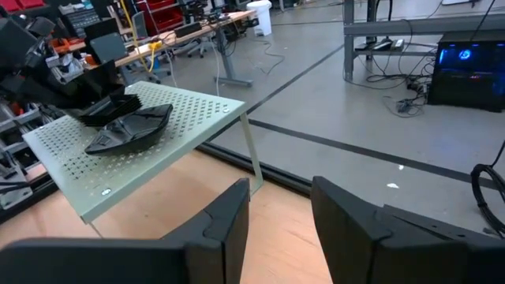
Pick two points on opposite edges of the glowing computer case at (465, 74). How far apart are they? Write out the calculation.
Real size ≈ 49.9 cm
Opposite edges: (465, 35), (465, 106)
Size in the image = 106 − 35 = 71 px
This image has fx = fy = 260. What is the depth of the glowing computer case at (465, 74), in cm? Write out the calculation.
Depth = focal length × real size / size in the image = 260 × 49.9 / 71 = 182.7 cm
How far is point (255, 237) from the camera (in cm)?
35.2
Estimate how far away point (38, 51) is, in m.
0.351
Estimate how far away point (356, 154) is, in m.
1.712
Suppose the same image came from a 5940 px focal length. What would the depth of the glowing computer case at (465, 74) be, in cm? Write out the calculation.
Depth = focal length × real size / size in the image = 5940 × 49.9 / 71 = 4174.7 cm
